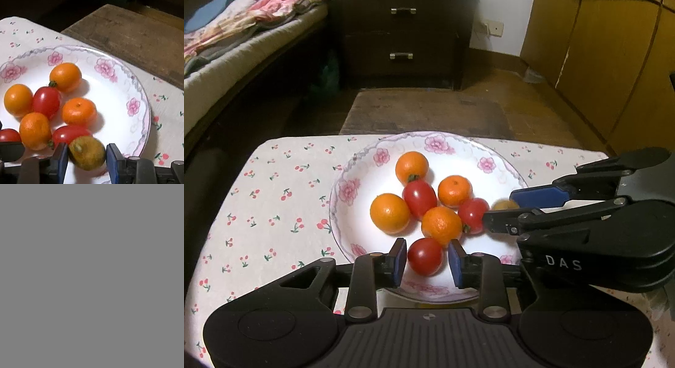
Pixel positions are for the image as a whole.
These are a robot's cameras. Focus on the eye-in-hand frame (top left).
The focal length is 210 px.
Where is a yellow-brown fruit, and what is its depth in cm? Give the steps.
Position in the image: (87, 153)
Endpoints: (82, 135), (91, 170)
Size in pixels = sqrt((91 - 82)^2 + (170 - 135)^2) = 36 px
Actual size ≈ 2.5 cm
Distance = focal length * actual size / size in pixels = 210 * 2.5 / 36 = 14.6 cm
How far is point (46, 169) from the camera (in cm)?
9.8
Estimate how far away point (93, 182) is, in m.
0.157
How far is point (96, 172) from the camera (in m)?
0.171
